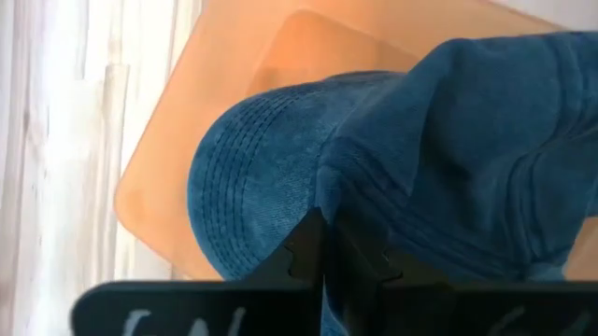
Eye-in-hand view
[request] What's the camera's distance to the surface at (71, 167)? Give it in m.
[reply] 0.272 m.
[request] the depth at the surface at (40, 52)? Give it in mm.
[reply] 281 mm.
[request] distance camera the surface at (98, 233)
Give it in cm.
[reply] 26.5 cm.
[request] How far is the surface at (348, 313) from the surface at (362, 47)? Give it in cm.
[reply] 18.1 cm.
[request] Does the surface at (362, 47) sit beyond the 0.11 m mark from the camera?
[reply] Yes.
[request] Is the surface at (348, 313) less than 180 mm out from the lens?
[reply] Yes.
